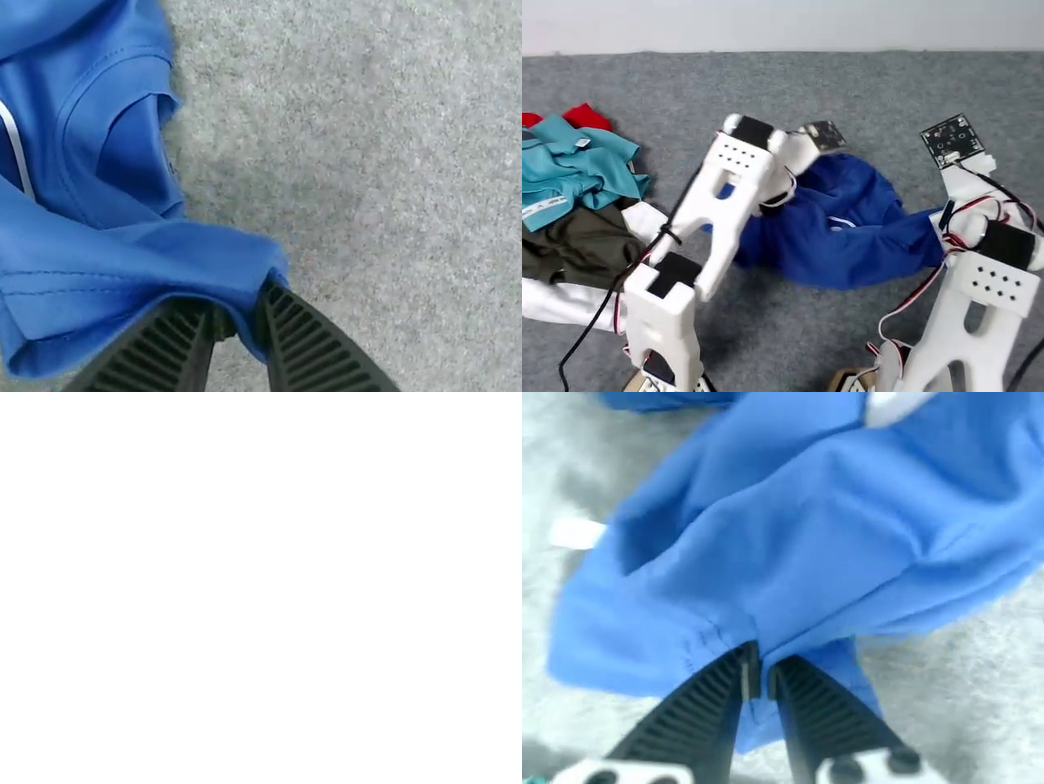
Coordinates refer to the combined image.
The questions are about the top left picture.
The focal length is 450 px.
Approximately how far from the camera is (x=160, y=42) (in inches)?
9.06

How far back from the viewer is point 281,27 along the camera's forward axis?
270 mm

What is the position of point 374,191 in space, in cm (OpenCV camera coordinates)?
(7.4, -0.3, 29.2)

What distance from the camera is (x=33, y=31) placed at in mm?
201

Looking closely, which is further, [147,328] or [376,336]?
[376,336]

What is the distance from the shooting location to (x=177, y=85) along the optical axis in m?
0.25

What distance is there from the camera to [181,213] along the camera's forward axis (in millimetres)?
237

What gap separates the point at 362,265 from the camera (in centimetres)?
28.8

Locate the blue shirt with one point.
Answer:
[75, 230]

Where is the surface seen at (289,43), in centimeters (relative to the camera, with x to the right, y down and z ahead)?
(1.7, -9.1, 27.2)

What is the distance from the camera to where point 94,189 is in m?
0.21

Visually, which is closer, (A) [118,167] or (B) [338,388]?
(B) [338,388]

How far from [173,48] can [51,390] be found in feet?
0.60

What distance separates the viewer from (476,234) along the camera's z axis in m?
0.32

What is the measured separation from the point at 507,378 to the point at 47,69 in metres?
0.36

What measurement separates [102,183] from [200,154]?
0.186 feet

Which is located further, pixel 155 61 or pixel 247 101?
pixel 247 101

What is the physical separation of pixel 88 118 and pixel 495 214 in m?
0.28
